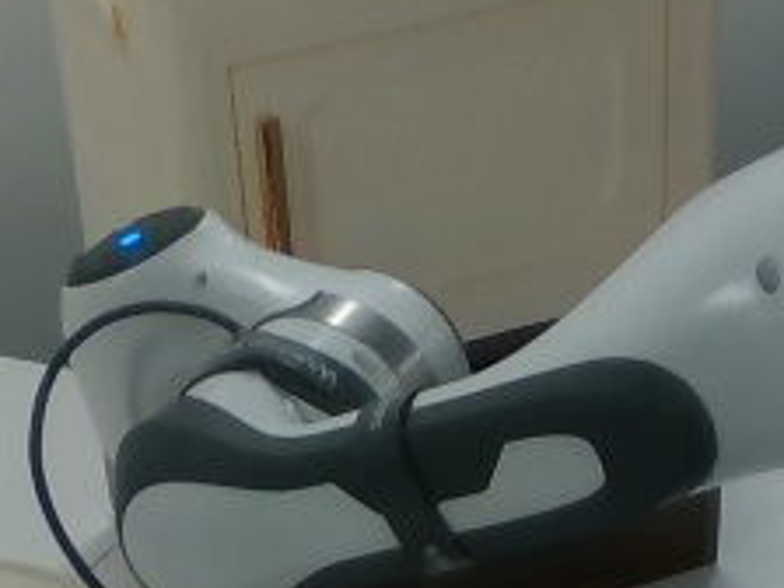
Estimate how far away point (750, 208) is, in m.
0.714
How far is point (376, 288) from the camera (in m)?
0.883
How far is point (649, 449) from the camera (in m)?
0.719
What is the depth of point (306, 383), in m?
0.835
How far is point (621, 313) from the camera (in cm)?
72.4
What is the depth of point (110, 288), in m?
0.890
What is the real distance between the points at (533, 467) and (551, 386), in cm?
3.0
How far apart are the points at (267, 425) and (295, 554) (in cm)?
5.1
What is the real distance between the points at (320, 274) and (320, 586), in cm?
15.2
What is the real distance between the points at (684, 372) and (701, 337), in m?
0.013
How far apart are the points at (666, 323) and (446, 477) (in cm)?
9.6
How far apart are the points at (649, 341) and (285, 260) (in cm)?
22.8
